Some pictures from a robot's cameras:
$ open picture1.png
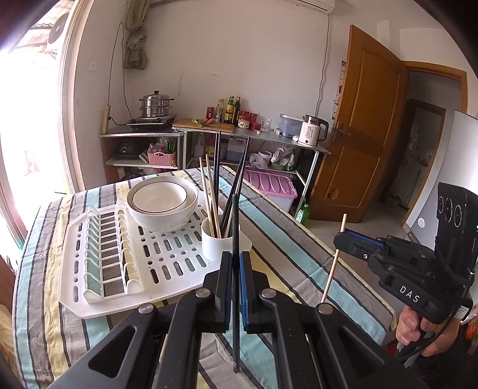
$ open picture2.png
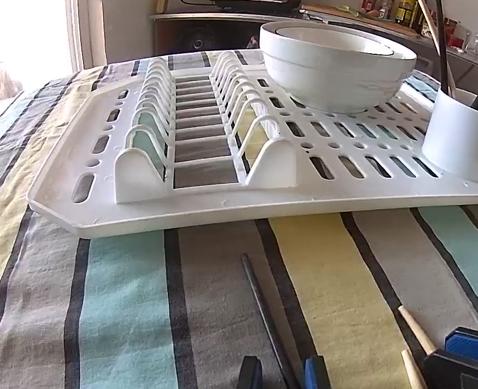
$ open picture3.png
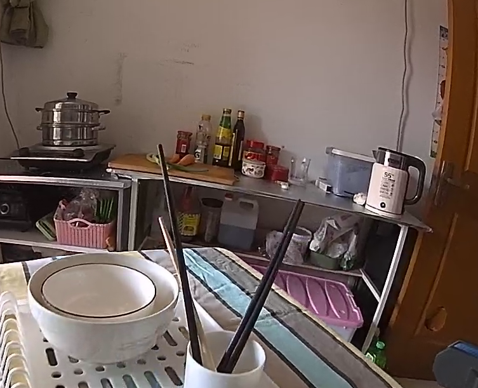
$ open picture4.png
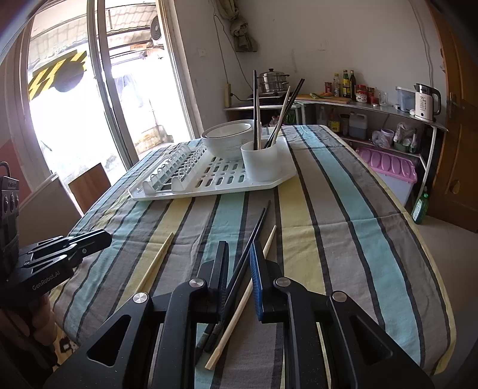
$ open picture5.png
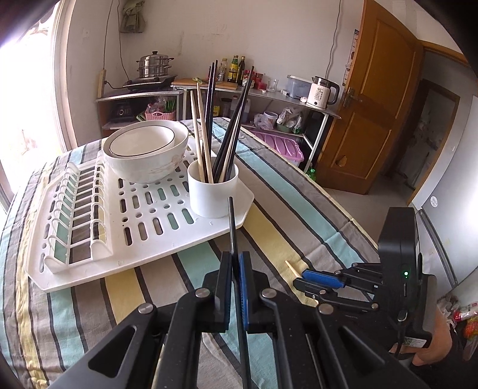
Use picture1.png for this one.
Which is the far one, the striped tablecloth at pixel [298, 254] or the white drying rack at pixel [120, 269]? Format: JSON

{"value": "striped tablecloth"}

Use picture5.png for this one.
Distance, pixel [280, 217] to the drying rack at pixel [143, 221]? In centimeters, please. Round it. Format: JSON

{"value_cm": 21}

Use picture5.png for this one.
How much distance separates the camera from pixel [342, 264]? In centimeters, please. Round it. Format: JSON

{"value_cm": 25}

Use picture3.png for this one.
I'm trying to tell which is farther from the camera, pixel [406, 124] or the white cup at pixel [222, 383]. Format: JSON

{"value": "pixel [406, 124]"}

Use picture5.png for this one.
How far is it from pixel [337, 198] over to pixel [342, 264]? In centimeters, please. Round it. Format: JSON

{"value_cm": 158}

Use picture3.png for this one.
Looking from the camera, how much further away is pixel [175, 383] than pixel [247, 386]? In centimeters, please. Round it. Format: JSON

{"value_cm": 6}

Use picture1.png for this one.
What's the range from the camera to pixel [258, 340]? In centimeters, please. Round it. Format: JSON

{"value_cm": 22}

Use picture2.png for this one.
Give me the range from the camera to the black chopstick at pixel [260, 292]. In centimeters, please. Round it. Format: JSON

{"value_cm": 15}

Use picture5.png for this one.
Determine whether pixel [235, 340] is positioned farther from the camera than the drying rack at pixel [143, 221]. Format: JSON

{"value": false}

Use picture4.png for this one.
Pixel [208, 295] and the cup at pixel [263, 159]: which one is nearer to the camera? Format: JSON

{"value": "pixel [208, 295]"}

